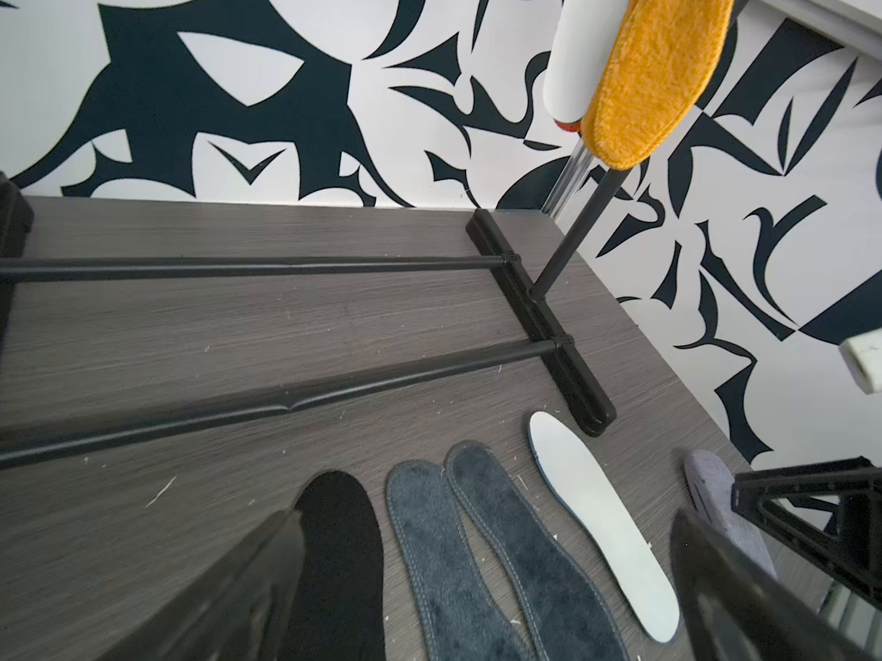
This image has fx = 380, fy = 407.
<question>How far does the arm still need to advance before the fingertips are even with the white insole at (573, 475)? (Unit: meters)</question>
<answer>Estimated 0.242 meters.</answer>
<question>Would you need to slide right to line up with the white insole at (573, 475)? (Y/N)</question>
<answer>Y.</answer>
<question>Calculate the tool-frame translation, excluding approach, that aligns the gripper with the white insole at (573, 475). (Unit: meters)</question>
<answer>Shift 0.109 meters right and 0.248 meters down.</answer>
